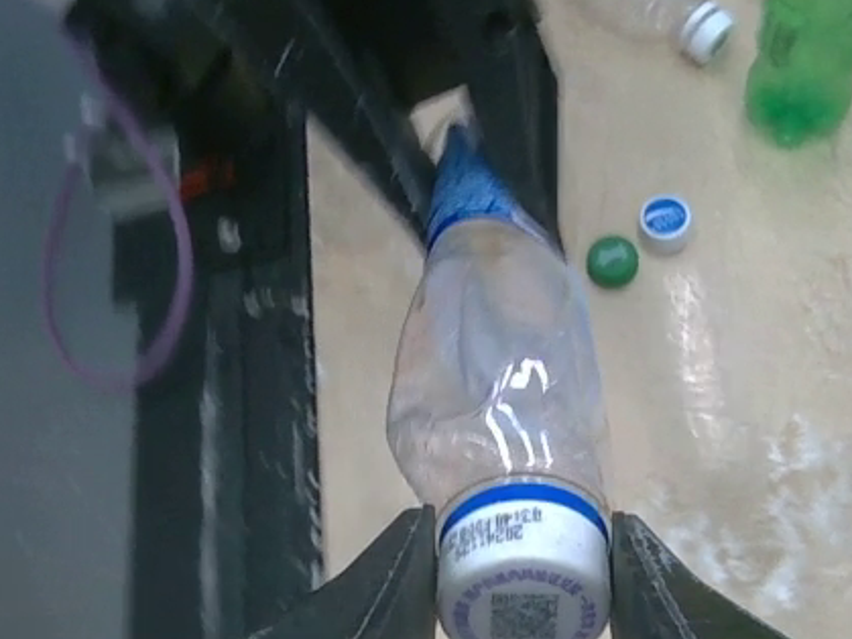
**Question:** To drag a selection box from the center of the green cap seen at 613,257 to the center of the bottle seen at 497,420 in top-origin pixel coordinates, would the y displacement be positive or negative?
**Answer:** Positive

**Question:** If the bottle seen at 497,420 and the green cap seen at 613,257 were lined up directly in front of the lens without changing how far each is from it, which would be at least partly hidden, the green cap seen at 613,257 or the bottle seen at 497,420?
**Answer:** The green cap

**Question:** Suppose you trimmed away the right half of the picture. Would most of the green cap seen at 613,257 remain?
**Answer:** No

